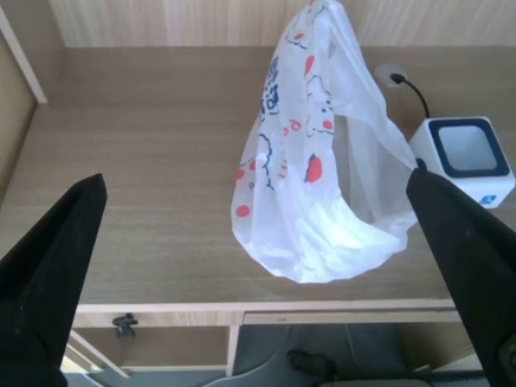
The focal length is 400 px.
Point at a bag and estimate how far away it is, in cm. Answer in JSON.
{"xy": [322, 212], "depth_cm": 38.1}
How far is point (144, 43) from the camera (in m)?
0.693
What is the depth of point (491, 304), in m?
0.088
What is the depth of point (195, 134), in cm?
58.9
